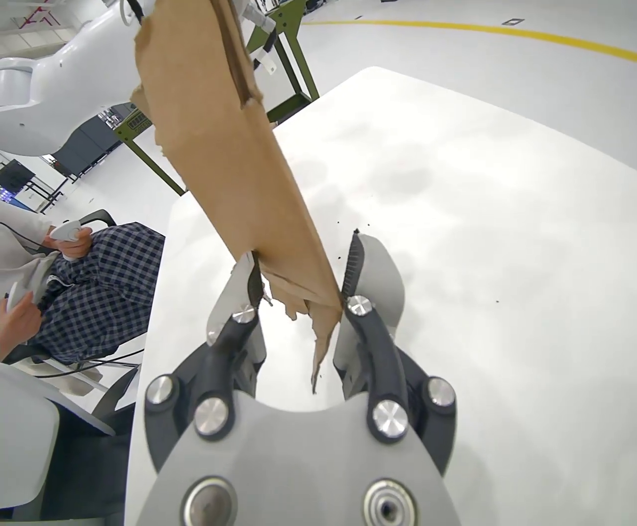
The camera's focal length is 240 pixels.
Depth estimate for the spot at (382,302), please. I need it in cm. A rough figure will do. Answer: Roughly 9 cm
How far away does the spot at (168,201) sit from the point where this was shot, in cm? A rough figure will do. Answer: Roughly 214 cm
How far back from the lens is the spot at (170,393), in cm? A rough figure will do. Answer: Roughly 7 cm
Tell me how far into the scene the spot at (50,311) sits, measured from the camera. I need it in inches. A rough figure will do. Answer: Roughly 22 in
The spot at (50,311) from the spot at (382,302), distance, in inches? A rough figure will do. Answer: Roughly 34 in
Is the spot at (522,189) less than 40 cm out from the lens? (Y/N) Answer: Y
